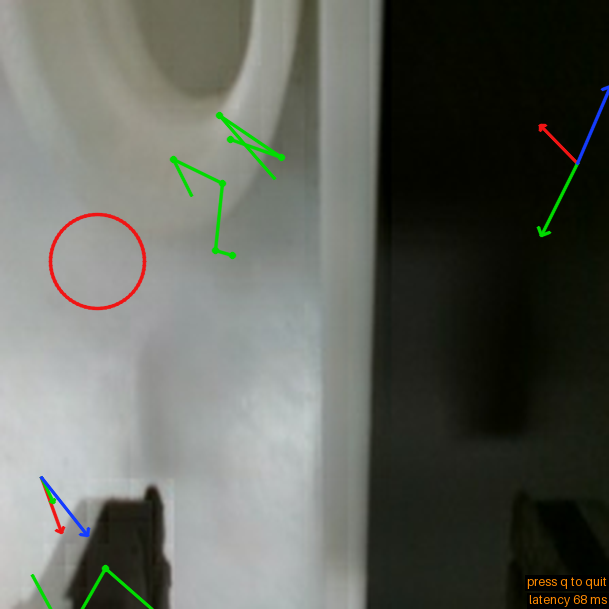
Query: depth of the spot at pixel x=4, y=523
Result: 11.1cm
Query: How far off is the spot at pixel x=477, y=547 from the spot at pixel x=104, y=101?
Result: 10.3cm
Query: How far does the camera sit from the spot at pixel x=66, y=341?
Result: 9.9cm
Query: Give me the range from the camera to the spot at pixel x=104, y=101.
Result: 8.1cm
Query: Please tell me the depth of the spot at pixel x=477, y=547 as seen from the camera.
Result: 11.0cm
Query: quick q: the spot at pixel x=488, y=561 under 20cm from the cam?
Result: yes
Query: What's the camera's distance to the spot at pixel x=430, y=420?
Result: 10.2cm
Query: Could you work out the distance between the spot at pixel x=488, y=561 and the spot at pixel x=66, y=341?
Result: 10.7cm
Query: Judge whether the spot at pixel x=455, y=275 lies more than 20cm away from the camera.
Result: no
